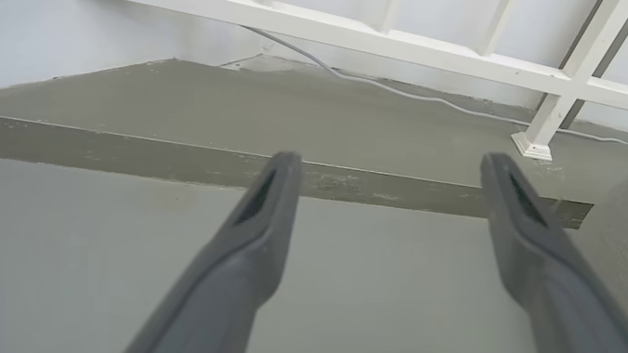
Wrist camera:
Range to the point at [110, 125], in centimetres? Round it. 70 cm
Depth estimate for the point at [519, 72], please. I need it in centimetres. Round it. 76 cm
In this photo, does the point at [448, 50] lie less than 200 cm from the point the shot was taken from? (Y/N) Y
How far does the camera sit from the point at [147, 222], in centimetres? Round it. 68 cm
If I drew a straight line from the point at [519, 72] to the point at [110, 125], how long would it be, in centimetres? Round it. 68 cm
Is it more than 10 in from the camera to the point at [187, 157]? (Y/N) Y
